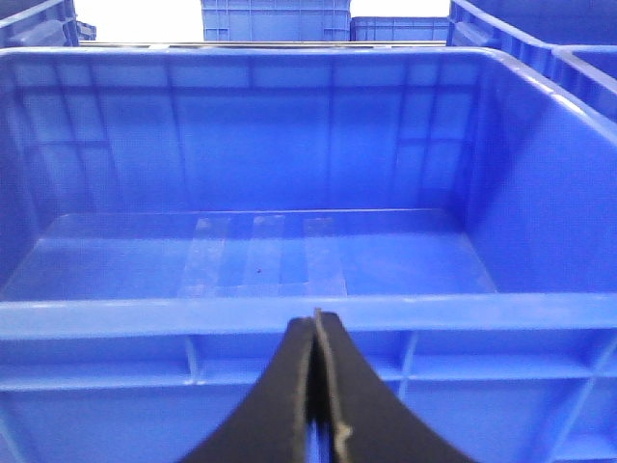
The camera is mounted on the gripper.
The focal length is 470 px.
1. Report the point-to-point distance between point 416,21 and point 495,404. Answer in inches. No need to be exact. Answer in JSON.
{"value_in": 61}
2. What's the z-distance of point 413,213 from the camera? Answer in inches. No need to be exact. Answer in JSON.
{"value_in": 19}
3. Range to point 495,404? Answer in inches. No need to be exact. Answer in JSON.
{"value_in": 7}
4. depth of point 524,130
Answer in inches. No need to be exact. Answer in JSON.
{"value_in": 13}
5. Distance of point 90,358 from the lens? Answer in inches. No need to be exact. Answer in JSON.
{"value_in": 6}
